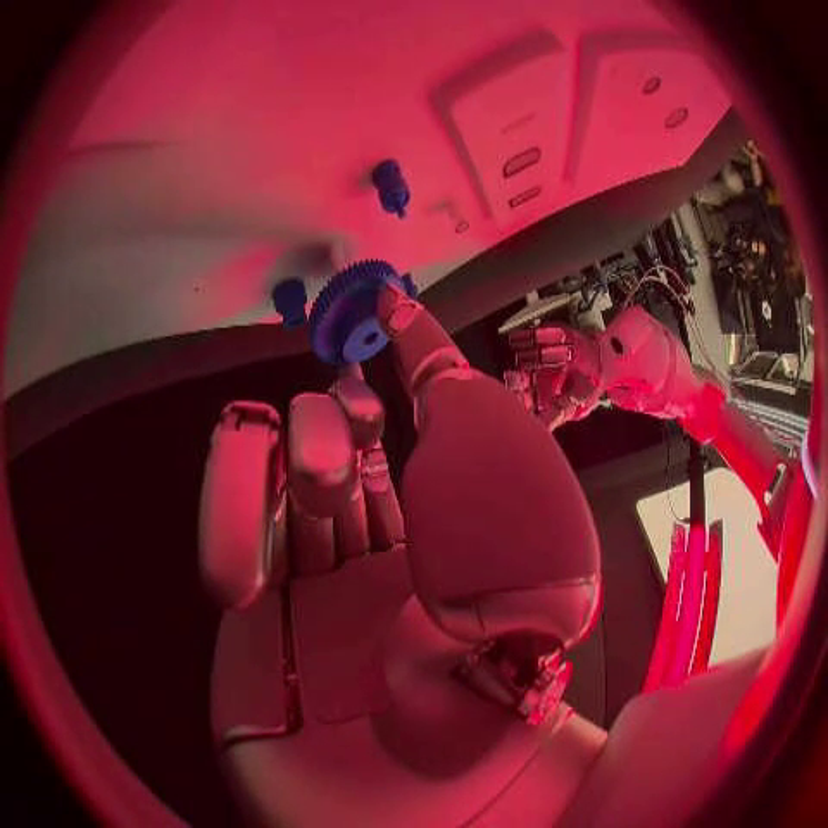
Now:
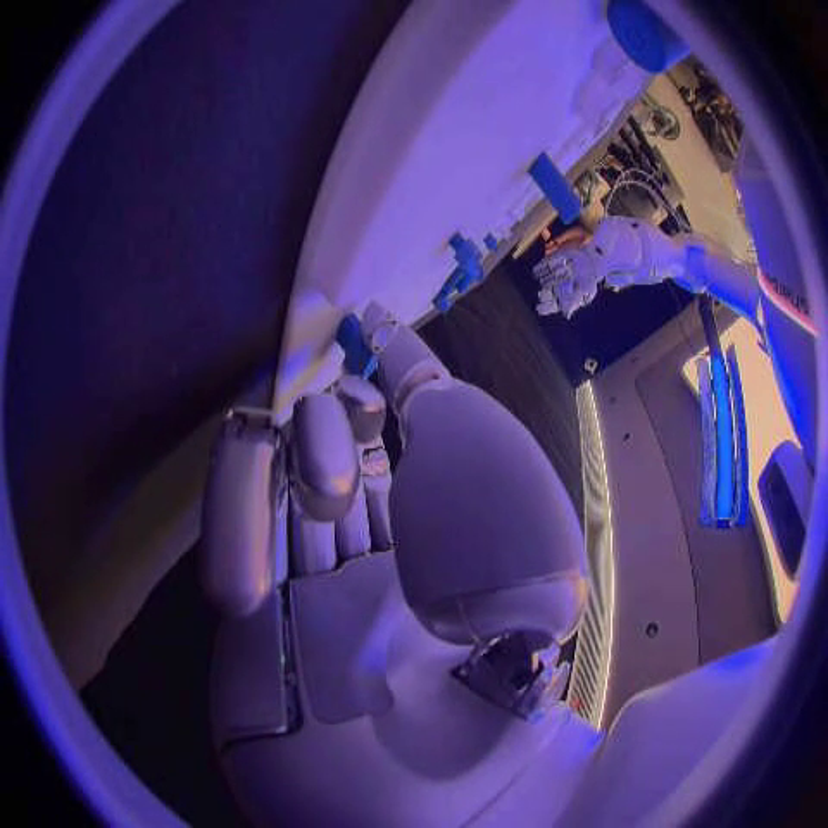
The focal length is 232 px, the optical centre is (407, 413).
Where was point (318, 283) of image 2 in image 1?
moved
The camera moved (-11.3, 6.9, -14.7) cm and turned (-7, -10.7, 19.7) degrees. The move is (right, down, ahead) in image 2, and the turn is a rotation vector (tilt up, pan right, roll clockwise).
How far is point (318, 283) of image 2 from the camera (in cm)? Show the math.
Match in image 1: it moved, so can't triangulate
Estimated depth ≈ 7.1 cm
